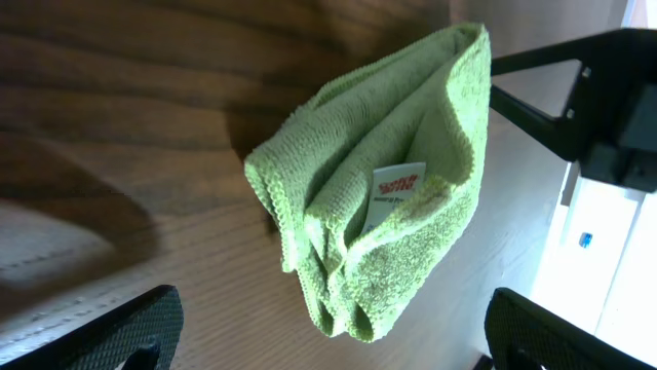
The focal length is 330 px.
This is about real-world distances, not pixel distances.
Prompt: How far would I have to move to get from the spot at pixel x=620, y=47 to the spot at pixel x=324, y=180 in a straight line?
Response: 155 millimeters.

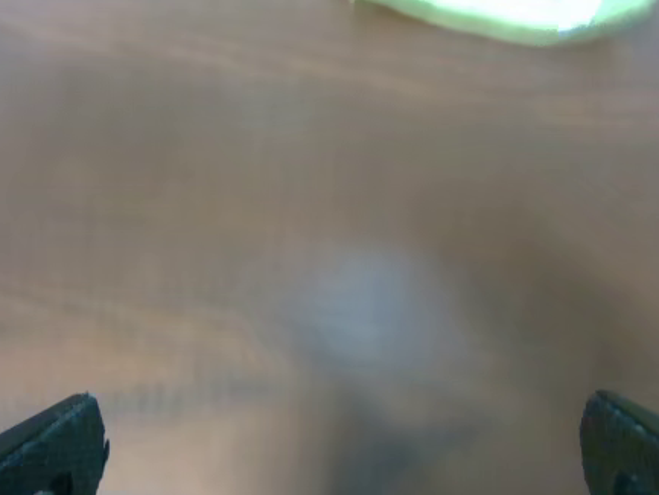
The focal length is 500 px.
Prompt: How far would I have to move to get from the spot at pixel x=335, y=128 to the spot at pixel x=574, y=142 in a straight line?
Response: 144 millimeters.

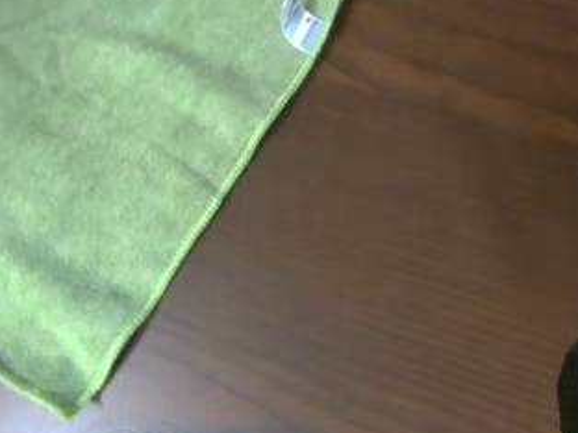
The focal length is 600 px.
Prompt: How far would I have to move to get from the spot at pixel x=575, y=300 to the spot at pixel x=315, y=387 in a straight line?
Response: 137 millimeters.

